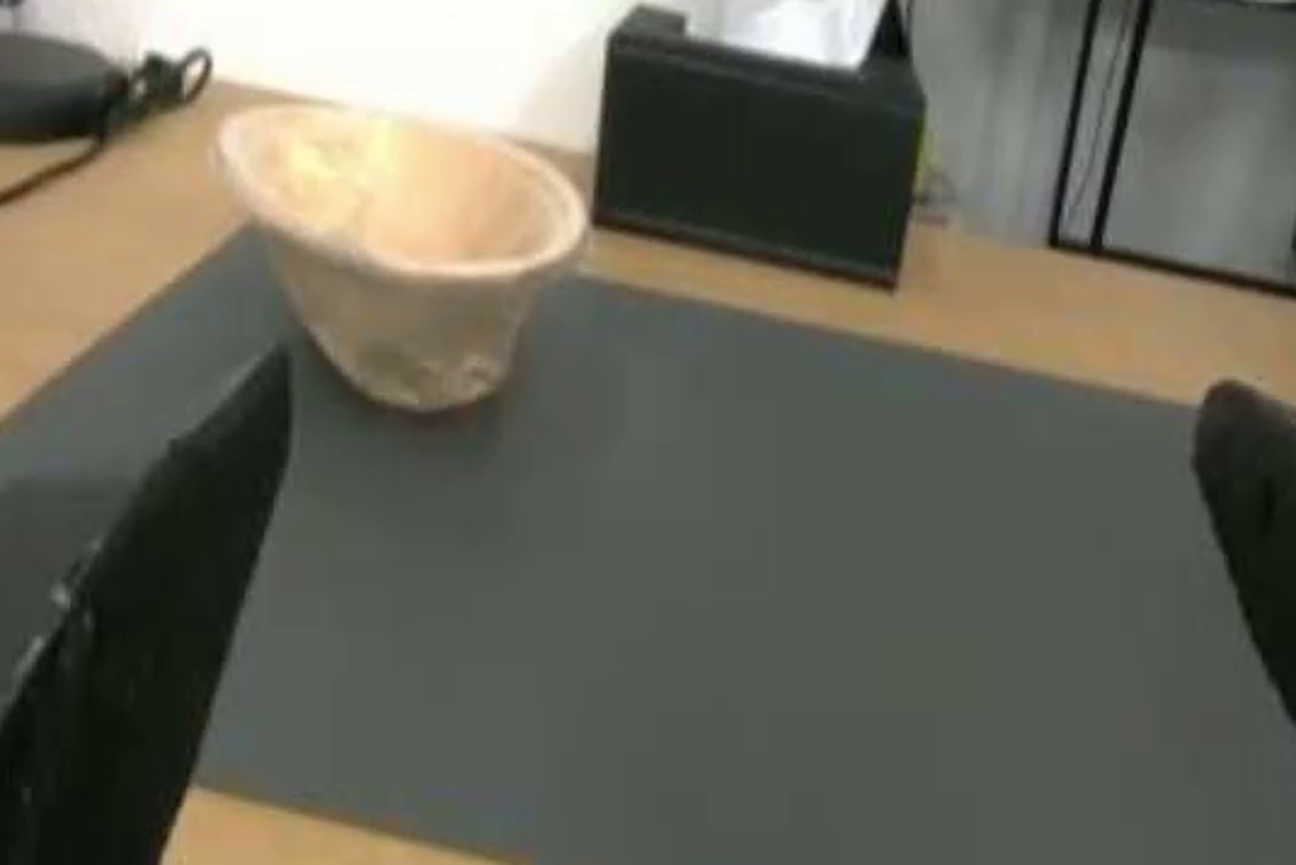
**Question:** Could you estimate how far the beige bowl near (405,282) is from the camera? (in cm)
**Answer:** 44.5 cm.

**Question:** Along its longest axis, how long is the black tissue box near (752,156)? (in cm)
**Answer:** 19.8 cm.

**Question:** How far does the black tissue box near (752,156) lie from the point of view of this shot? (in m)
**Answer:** 0.737 m.

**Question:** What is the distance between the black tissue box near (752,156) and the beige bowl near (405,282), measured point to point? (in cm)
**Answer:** 34.2 cm.

